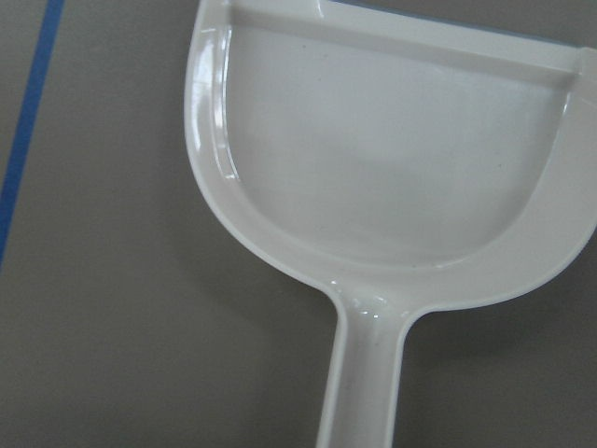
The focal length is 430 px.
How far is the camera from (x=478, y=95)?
26.1 cm

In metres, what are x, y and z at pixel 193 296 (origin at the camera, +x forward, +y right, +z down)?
(0.258, -0.063, 0.041)

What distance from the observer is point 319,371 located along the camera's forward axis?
25.9 centimetres

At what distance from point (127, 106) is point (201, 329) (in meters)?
0.140

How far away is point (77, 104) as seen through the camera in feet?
0.850

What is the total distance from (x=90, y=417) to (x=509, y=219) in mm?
277

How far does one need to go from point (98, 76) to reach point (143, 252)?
0.358 ft

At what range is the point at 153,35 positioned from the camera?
0.260 metres

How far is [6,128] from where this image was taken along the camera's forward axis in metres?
0.258

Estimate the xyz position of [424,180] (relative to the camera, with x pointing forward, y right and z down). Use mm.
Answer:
(259, 75, -27)

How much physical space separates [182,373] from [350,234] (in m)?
0.129

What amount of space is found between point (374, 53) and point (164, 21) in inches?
5.02

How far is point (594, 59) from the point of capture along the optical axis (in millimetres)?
264

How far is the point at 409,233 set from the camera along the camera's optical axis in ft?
0.849

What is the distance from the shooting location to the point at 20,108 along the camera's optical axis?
10.16 inches

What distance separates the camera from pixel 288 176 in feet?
0.848

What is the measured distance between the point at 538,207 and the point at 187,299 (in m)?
0.219

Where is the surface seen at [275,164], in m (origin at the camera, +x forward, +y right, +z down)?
(0.259, -0.014, -0.037)
